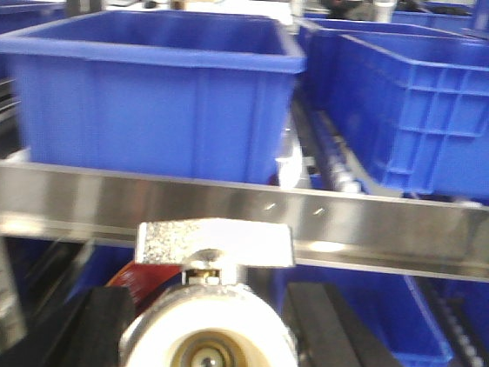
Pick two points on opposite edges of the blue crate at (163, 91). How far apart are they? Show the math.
Actual size: about 33.1 cm
Edges: (17, 79), (289, 102)
Size in pixels = sqrt((289 - 17)^2 + (102 - 79)^2) = 273 px
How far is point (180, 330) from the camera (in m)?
0.096
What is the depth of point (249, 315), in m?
0.094
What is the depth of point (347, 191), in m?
0.585
